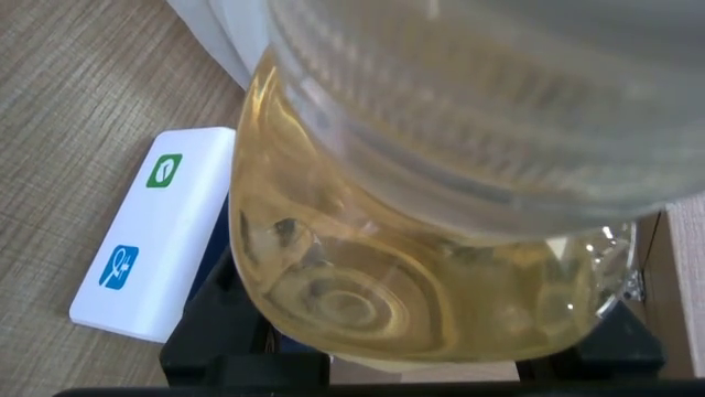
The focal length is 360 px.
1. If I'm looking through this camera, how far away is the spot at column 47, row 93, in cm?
15.3 centimeters
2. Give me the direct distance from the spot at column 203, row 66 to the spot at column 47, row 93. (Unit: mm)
82 millimeters
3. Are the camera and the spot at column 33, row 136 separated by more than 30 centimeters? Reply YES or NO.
NO
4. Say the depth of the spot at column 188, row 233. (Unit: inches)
5.9 inches
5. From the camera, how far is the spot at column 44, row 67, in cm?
15.2 centimeters
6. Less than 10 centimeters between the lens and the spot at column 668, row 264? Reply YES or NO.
NO
